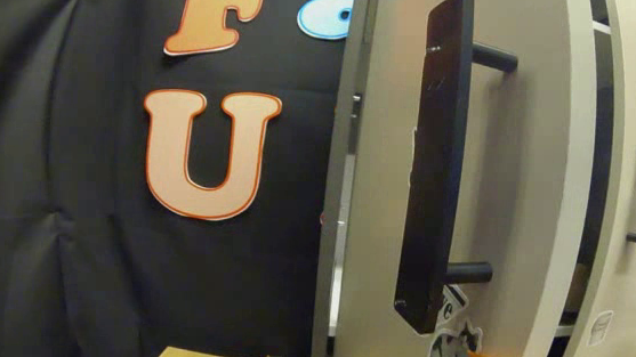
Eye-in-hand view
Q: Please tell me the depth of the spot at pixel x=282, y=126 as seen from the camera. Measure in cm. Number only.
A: 75.6
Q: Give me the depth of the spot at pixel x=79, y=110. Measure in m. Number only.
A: 0.749
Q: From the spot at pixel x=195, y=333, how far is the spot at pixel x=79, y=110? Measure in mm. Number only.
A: 689
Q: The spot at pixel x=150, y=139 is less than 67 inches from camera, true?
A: yes
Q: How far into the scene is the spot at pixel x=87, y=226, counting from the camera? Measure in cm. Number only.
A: 77.5
